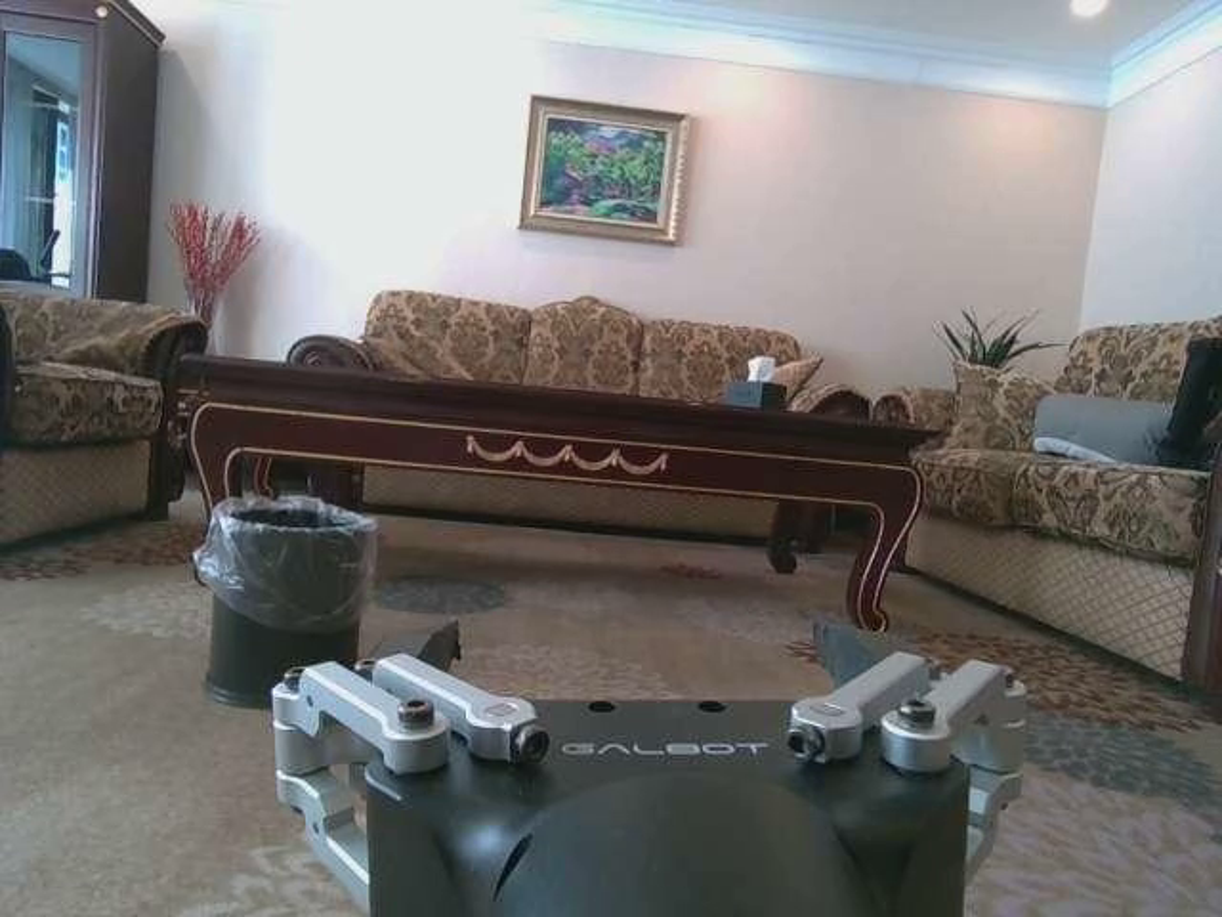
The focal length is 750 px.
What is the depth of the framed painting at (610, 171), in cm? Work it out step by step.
Physical size ≈ 77.2 cm
Edges: (528, 162), (682, 179)
Apparent size = sqrt((682 - 528)^2 + (179 - 162)^2) = 155 px
Depth = focal length * physical size / apparent size = 750 * 77.2 / 155 = 373.5 cm
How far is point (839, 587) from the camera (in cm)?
231.4
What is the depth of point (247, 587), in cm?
105.0
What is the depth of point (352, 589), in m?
1.13
